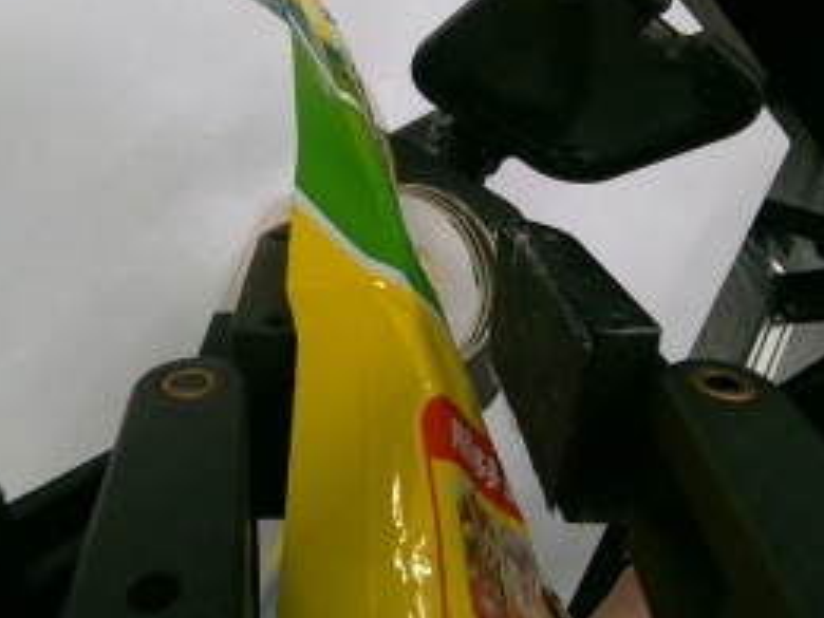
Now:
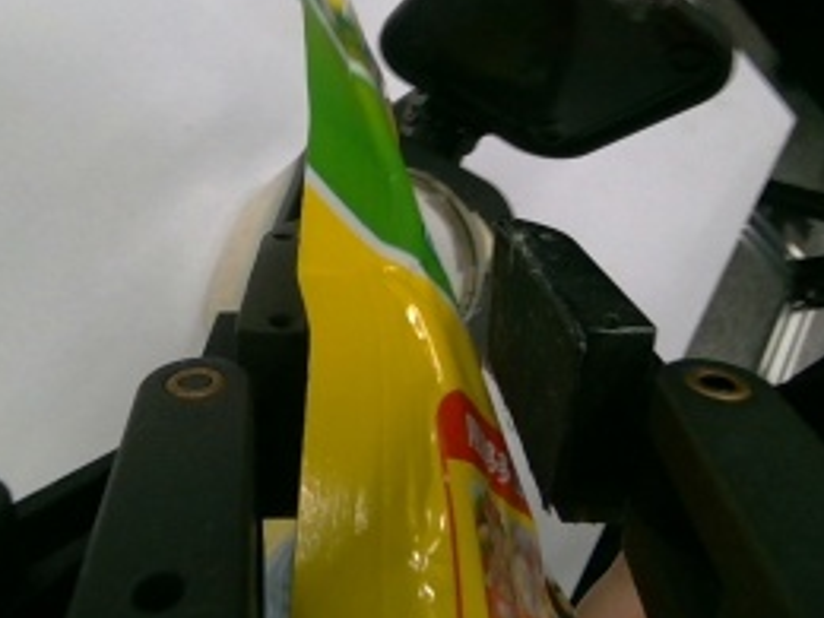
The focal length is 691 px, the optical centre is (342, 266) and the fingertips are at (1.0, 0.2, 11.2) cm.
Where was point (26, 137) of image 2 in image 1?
[48, 142]
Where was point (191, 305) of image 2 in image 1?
[204, 310]
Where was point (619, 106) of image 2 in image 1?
[643, 136]
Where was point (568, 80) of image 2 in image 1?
[589, 108]
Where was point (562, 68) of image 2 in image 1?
[583, 96]
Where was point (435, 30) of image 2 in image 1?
[467, 55]
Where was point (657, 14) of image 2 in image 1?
[692, 53]
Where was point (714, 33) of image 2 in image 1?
[746, 73]
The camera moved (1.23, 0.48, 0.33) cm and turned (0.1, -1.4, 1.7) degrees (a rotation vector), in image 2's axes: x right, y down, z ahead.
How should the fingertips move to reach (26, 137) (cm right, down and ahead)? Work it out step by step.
Same point in image 1: (48, 142)
Lens distortion: small
With the camera's turn undone = (48, 142) rotated by (-0.1, 1.4, -1.7) degrees = (64, 153)
Disparity in x = 64 − 26 = 38 px
Pixels from centre = 64 − 342 = -278 px
Depth = (focal length × move right − pixels from centre × move ahead) / disparity = (691 × 1.23 − (-278) × 0.33) / 38 = (849.93 − (-91.74)) / 38 = 941.67 / 38 = 24.8 cm
Right of the camera = (x − centre x) × depth / focal length = (26 − 342) × 24.8 / 691 = -11.3 cm
Down from the camera = (y − centre y) × depth / focal length = (137 − 266) × 24.8 / 691 = -4.6 cm
Offset = (right, down, depth) − fingertips = (-11.3, -4.6, 24.8) − (1.0, 0.2, 11.2) = (-12.3, -4.8, 13.6) cm
Would the fingertips close on that exact spot? no
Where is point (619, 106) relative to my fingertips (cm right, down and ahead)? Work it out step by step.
Same point in image 1: (643, 136)
Lens distortion: small
With the camera's turn undone = (643, 136) rotated by (-0.1, 1.4, -1.7) degrees = (659, 127)
Disparity in x = 659 − 619 = 40 px
Pixels from centre = 659 − 342 = 317 px
Depth = (focal length × move right − pixels from centre × move ahead) / disparity = (691 × 1.23 − 317 × 0.33) / 40 = (849.93 − 104.61) / 40 = 745.32 / 40 = 18.6 cm
Right of the camera = (x − centre x) × depth / focal length = (619 − 342) × 18.6 / 691 = 7.5 cm
Down from the camera = (y − centre y) × depth / focal length = (106 − 266) × 18.6 / 691 = -4.3 cm
Offset = (right, down, depth) − fingertips = (7.5, -4.3, 18.6) − (1.0, 0.2, 11.2) = (6.5, -4.5, 7.4) cm
Would the fingertips close on that exact spot? no
